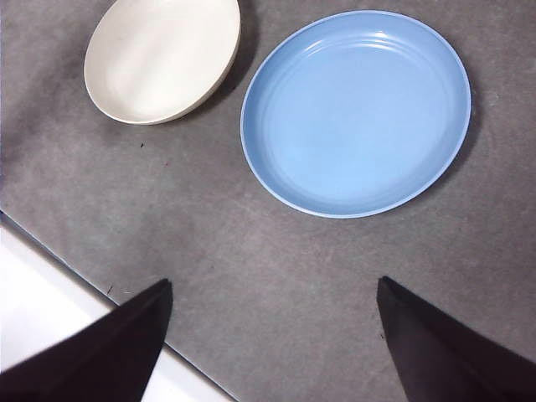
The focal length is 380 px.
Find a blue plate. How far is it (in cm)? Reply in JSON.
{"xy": [356, 108], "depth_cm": 35.1}
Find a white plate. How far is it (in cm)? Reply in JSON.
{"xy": [159, 54], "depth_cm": 44.2}
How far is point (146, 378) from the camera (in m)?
0.104
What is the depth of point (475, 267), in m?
0.292
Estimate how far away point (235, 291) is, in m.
0.345
